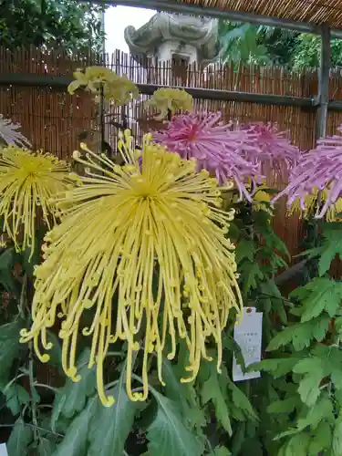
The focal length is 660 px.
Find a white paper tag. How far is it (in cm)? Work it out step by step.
Position in the image: (248, 342)
Opposite edges: (243, 379), (253, 307)
Size in pixels = sqrt((253 - 243)**2 + (379 - 307)**2) = 73 px
Physical size ~ 10.0 cm
Distance = focal length * physical size / size in pixels = 660 * 10.0 / 73 = 90.4 cm
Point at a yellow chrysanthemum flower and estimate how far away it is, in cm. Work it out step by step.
Position in the image: (139, 263)
Opposite edges: (103, 402), (169, 153)
Size in pixels = sqrt((169 - 103)**2 + (402 - 153)**2) = 258 px
Physical size ~ 22.5 cm
Distance = focal length * physical size / size in pixels = 660 * 22.5 / 258 = 57.6 cm
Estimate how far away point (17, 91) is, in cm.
109.0
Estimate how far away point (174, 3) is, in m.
0.992
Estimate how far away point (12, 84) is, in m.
1.082
